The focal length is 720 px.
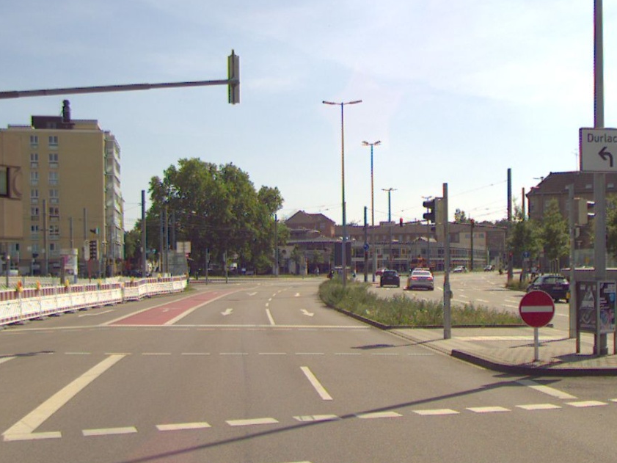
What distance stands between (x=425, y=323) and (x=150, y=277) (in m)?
28.1

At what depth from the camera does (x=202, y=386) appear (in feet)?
29.0

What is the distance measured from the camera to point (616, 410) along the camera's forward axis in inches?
308

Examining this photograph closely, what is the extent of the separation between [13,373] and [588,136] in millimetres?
10001

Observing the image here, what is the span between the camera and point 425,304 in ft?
68.2

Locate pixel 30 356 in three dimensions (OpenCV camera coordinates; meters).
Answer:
(-4.50, 1.94, 11.50)

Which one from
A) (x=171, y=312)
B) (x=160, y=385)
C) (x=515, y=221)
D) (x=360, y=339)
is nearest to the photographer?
(x=160, y=385)

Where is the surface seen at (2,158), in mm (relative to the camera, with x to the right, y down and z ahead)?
(-13909, -3180, 32737)

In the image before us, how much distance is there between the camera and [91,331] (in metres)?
15.8

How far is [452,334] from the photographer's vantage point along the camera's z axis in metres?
15.6

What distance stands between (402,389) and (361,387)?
1.68 feet

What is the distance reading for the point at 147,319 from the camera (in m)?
19.3

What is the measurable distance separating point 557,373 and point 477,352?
187 centimetres

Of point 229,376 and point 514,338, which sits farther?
point 514,338

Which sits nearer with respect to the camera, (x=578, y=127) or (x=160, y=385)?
(x=160, y=385)

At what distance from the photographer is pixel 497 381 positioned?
967cm

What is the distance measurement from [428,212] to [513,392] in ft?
27.8

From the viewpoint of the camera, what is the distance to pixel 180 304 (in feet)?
89.0

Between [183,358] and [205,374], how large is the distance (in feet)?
6.04

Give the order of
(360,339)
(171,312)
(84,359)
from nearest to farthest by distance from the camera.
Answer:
(84,359) → (360,339) → (171,312)

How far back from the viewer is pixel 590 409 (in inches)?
307

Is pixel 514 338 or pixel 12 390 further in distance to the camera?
pixel 514 338

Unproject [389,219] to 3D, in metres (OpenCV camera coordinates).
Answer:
(7.78, -1.11, 69.96)
